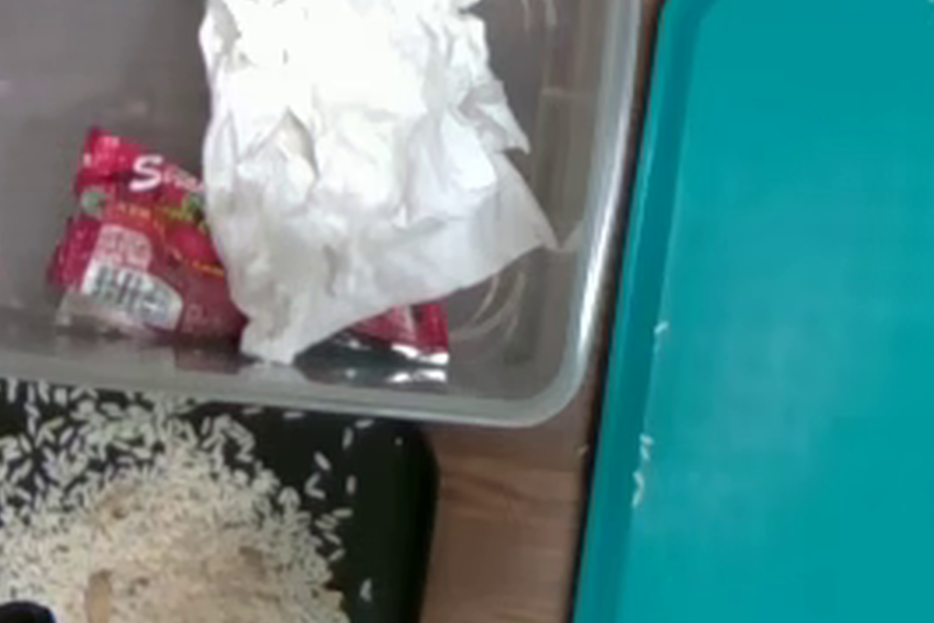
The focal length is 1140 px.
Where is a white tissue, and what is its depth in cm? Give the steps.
Pixel: (372, 208)
Edges: (209, 144), (496, 80)
Span in pixels = √((496 - 209)² + (144 - 80)²) = 294 px
Actual span ≈ 9.8 cm
Distance = focal length × actual span / span in pixels = 1140 × 9.8 / 294 = 38.0 cm
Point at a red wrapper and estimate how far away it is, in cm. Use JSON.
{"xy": [138, 274], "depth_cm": 37.6}
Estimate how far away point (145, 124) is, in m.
0.407
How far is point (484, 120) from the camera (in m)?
0.389
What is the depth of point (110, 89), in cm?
40.8
